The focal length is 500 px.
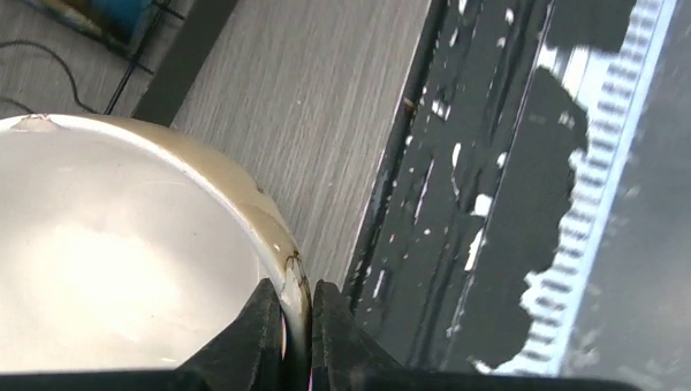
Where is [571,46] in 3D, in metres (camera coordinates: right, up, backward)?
(0.132, 0.087, -0.310)

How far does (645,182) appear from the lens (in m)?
0.308

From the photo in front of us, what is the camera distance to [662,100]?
311 mm

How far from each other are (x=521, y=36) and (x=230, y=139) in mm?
183

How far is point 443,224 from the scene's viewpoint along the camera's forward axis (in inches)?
11.87

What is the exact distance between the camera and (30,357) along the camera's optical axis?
0.494ft

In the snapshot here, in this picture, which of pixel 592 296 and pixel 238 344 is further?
pixel 592 296

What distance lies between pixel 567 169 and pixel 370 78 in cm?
12.8

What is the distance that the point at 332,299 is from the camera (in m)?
0.119

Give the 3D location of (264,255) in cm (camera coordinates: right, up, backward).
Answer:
(-1.8, -1.3, -10.9)

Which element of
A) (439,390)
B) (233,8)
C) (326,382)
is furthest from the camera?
(233,8)

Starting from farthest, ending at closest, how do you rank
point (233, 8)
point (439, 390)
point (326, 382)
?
1. point (233, 8)
2. point (326, 382)
3. point (439, 390)

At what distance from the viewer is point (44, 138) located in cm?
12.1

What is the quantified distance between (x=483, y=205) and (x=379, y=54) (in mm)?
109

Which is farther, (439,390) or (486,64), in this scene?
(486,64)

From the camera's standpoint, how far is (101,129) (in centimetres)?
10.9

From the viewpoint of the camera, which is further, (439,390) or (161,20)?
(161,20)

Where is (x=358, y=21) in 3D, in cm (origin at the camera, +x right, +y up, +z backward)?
(0.7, 10.4, -30.6)

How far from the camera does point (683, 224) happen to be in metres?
0.308

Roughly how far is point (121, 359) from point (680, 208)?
31.4 cm

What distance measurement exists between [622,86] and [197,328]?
0.920 feet

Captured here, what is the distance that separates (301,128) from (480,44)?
0.118 m

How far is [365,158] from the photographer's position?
302 millimetres
